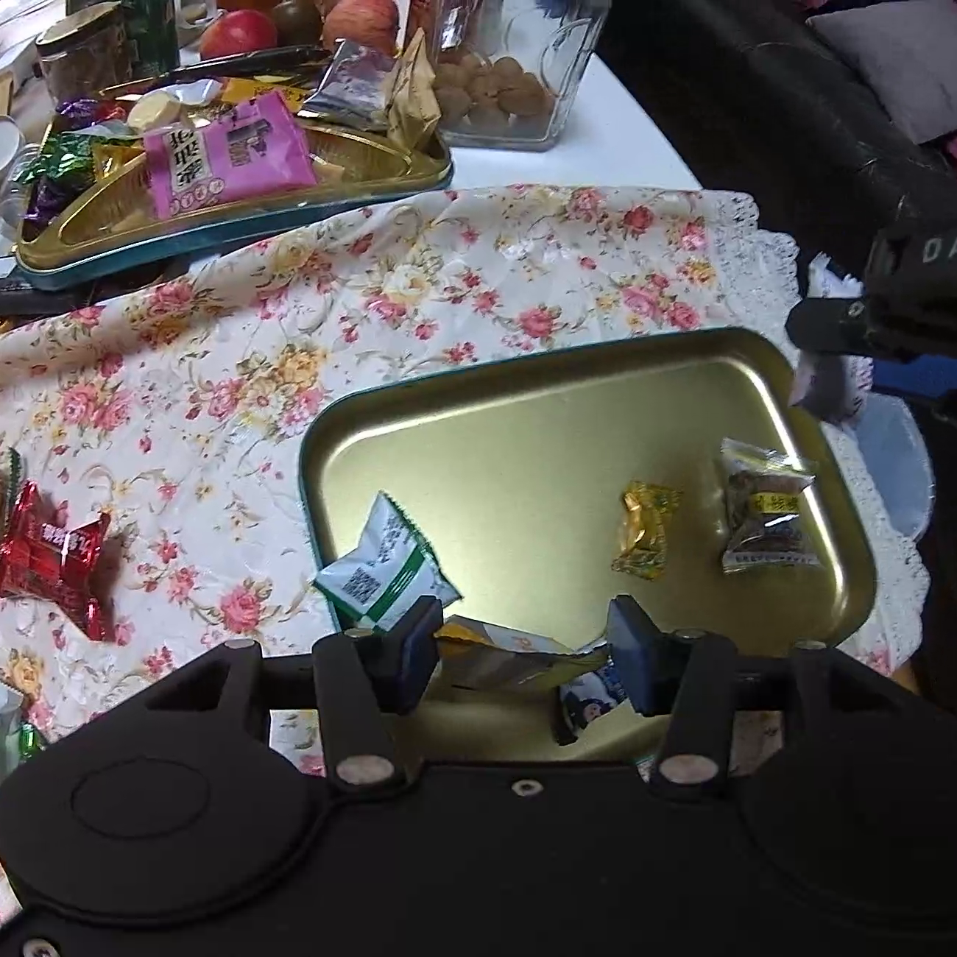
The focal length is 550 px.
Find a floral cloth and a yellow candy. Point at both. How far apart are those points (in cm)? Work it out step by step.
Floral cloth: pixel (392, 295), depth ≈ 31.4 cm
Yellow candy: pixel (644, 536), depth ≈ 29.3 cm
Gap in the image plane ≈ 20.4 cm
Depth gap = 31.4 − 29.3 = 2.1 cm
Distance = √(gap in the image plane² + depth gap²) = √(20.4² + 2.1²) = 20.5 cm
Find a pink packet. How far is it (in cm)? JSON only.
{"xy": [230, 159], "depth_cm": 25.2}
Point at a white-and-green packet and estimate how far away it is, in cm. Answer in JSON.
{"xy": [385, 567], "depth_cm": 22.4}
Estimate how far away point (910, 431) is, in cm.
47.5
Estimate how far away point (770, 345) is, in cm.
33.4
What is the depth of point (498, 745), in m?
0.24
